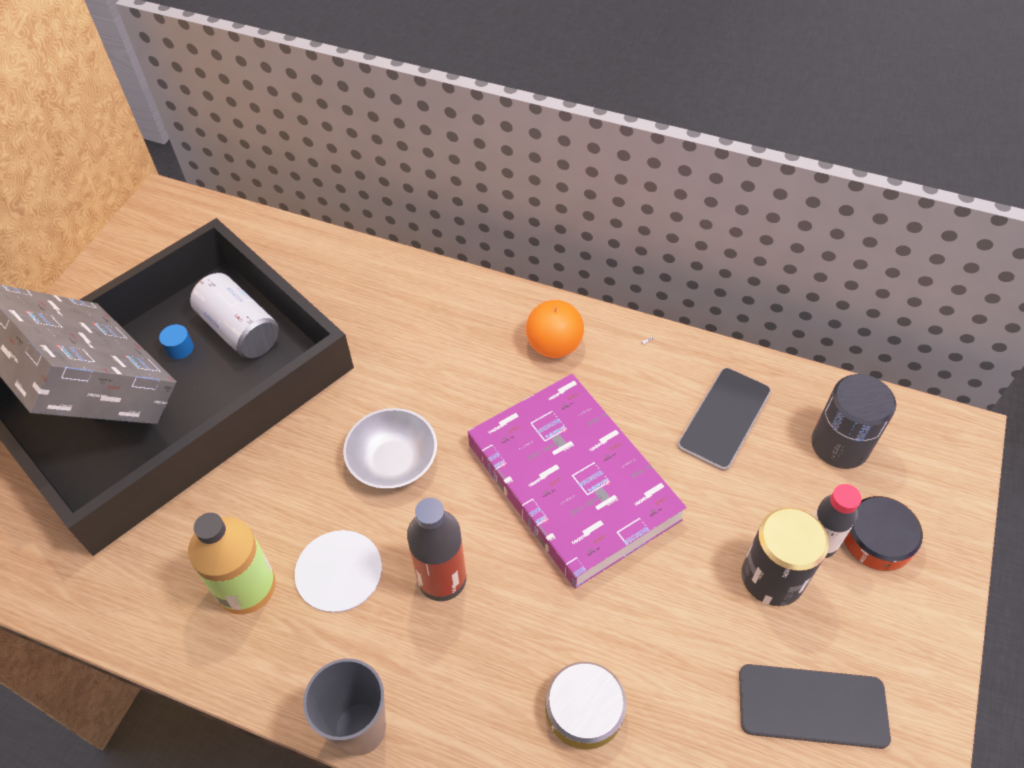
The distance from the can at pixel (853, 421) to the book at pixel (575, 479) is 33.4cm.
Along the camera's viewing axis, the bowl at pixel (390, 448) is 119.4cm out.
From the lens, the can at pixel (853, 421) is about 108.8cm away.
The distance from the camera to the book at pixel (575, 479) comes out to 113.0cm.
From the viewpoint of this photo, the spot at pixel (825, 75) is 311.2cm away.
